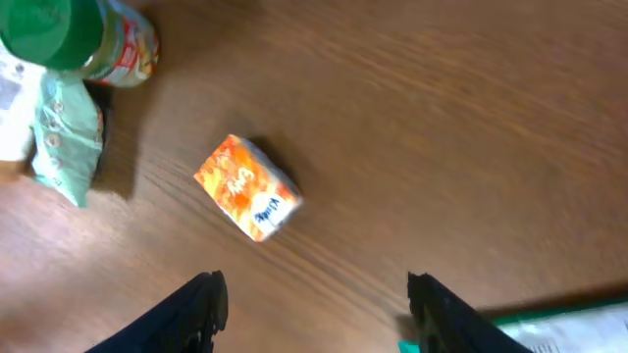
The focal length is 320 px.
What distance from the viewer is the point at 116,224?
0.308 metres

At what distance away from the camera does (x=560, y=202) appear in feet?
0.720

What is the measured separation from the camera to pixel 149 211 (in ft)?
0.979

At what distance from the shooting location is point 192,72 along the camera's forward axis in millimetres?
280

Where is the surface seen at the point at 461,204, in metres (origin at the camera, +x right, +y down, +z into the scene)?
(0.111, 0.022, 0.235)

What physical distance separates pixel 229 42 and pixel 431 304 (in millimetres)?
259

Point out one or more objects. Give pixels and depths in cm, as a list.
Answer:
- small orange box (248,188): 24.2 cm

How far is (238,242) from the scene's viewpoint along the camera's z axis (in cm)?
27.9

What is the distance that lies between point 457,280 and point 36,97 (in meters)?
0.400

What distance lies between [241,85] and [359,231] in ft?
0.513

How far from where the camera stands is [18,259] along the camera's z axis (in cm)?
34.2

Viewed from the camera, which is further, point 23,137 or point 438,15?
point 23,137

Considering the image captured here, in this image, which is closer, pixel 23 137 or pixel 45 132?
pixel 45 132

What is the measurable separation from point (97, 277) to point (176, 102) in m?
0.196

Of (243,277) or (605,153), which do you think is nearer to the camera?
(605,153)

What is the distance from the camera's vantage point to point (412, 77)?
238 millimetres

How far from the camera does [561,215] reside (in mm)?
220

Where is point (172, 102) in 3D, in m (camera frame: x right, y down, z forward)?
(-0.126, -0.066, 0.287)
